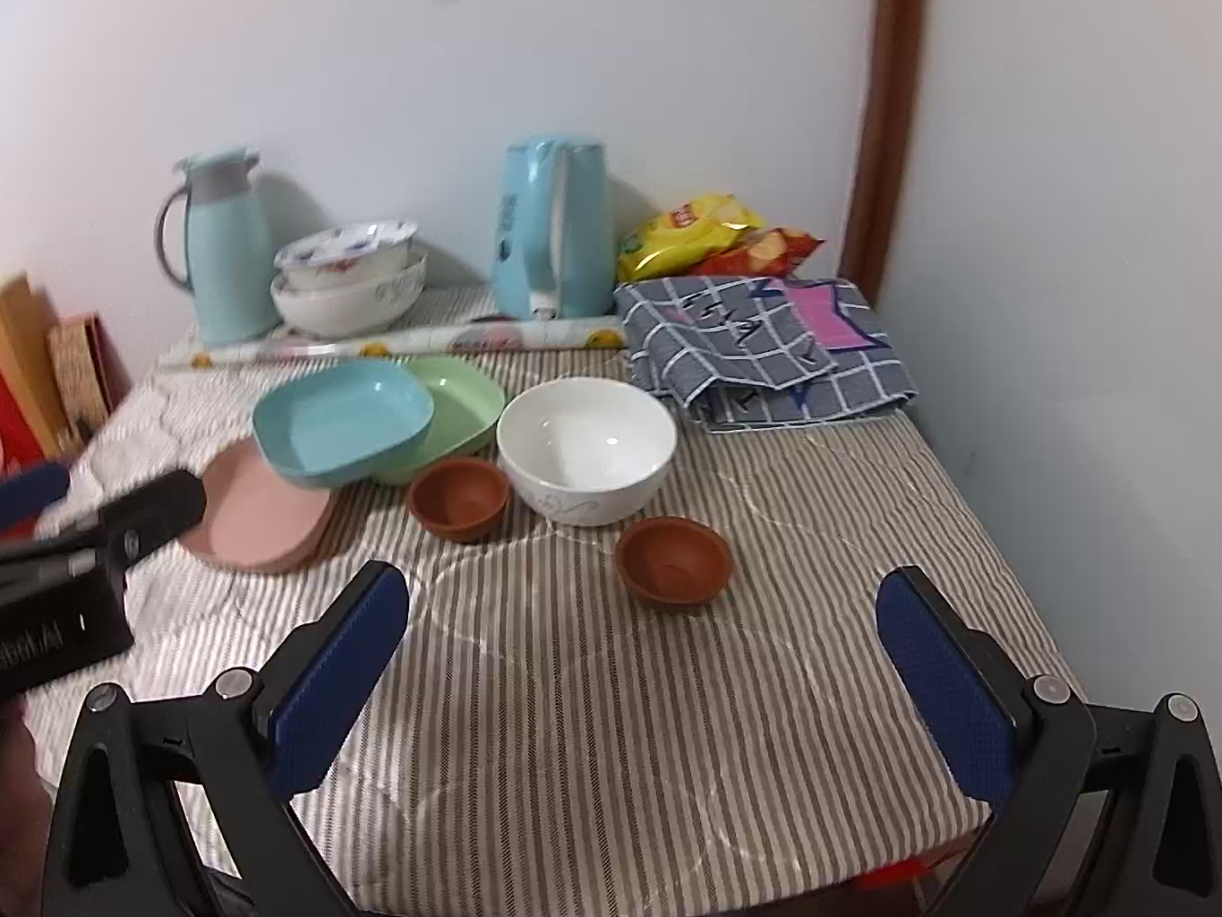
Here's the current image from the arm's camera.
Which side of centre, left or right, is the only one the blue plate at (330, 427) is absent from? Right.
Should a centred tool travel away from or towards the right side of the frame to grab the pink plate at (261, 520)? Away from.
